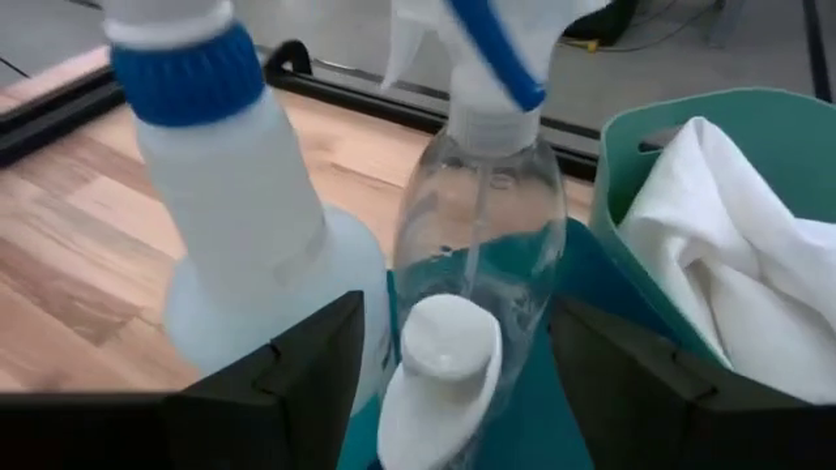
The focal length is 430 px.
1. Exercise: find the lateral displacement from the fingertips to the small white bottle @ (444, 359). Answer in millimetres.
4 millimetres left
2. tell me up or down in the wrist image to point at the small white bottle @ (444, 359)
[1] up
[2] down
[2] down
